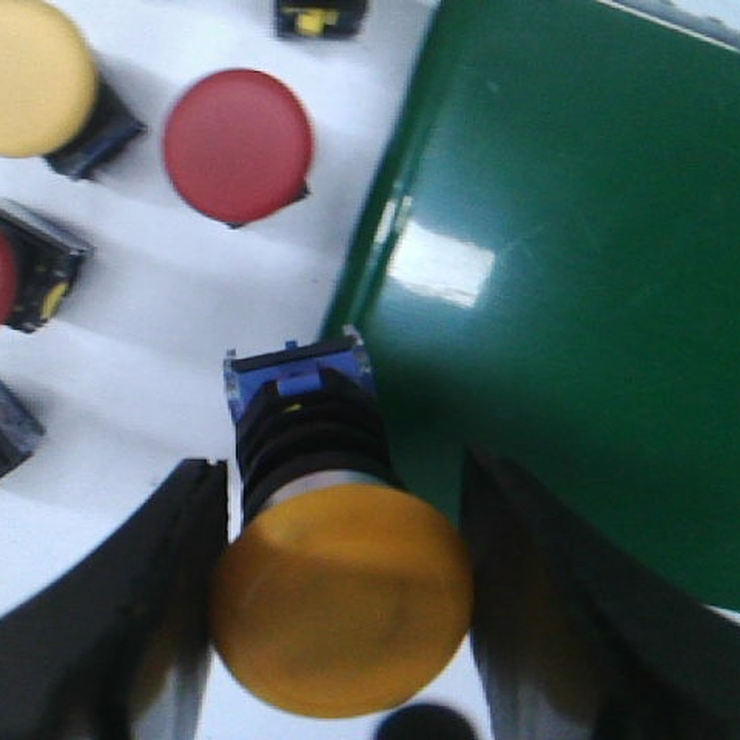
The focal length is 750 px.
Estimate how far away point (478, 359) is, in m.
0.208
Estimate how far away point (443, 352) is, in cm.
20.7
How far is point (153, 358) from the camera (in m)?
0.271
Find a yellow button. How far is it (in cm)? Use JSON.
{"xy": [17, 70], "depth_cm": 18.3}
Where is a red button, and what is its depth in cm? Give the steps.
Pixel: (239, 137)
Edge pixels: (171, 179), (304, 113)
Span in the image = sqrt((304 - 171)^2 + (179 - 113)^2) = 148 px
Actual span: about 3.7 cm
Distance from the camera = focal length * actual span / span in the image = 750 * 3.7 / 148 = 18.8 cm
